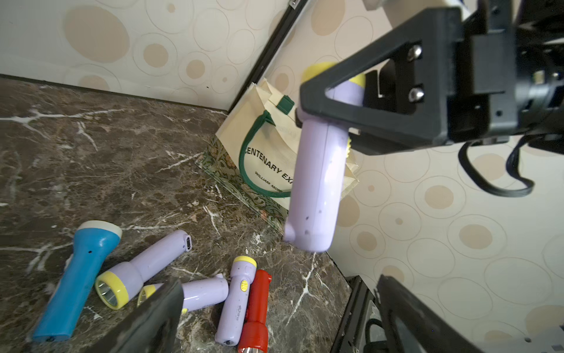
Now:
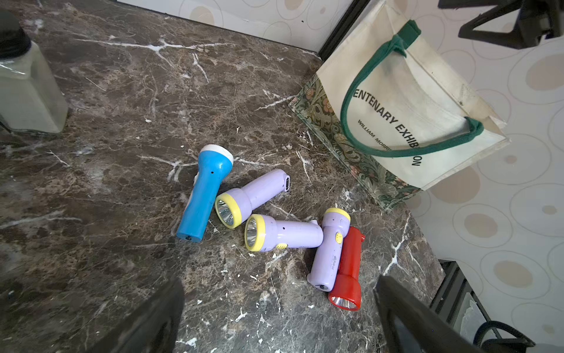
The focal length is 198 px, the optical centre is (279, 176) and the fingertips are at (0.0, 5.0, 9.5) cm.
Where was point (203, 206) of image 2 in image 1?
[74, 294]
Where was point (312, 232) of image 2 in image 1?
[216, 288]
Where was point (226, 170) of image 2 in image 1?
[111, 245]
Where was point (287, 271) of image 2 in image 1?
[191, 337]
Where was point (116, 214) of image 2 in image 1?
out of view
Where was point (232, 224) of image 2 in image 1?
[117, 305]
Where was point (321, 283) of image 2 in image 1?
[227, 338]
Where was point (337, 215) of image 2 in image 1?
[242, 263]
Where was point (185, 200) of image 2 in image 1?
[52, 291]
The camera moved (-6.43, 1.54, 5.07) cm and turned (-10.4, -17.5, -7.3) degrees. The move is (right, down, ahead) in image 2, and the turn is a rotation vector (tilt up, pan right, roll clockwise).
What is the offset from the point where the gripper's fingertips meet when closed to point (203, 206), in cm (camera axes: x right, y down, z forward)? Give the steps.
Same point in image 1: (74, 294)
Lens distortion: small
Corrected for the turn = (74, 294) rotated by (10.4, 17.5, 7.3) degrees = (172, 215)
Parallax in x = 172 - 203 = -31 px
Pixels from centre = 172 - 279 = -107 px
Depth = (focal length · move right - pixels from centre · move ahead) / parallax = (198 · (-6.43) - (-107) · 5.07) / (-31) = (-1273.14 - (-542.49)) / (-31) = -730.65 / (-31) = 23.6 cm
Right of the camera ≈ -9.0 cm
Down from the camera ≈ 3.4 cm
From the fingertips = (right, down, depth) - fingertips = (-9.0, 3.4, 23.6) - (0.0, 5.0, 9.5) = (-9.0, -1.6, 14.1) cm
Between the fingers? no
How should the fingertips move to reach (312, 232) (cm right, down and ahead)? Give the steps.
Same point in image 1: (216, 288)
Lens distortion: small
Corrected for the turn = (216, 288) rotated by (10.4, 17.5, 7.3) degrees = (271, 236)
Parallax in x = 271 - 312 = -41 px
Pixels from centre = 271 - 279 = -8 px
Depth = (focal length · move right - pixels from centre · move ahead) / parallax = (198 · (-6.43) - (-8) · 5.07) / (-41) = (-1273.14 - (-40.56)) / (-41) = -1232.58 / (-41) = 30.1 cm
Right of the camera ≈ 5.1 cm
Down from the camera ≈ 8.0 cm
From the fingertips = (right, down, depth) - fingertips = (5.1, 8.0, 30.1) - (0.0, 5.0, 9.5) = (5.1, 3.0, 20.6) cm
Between the fingers? no
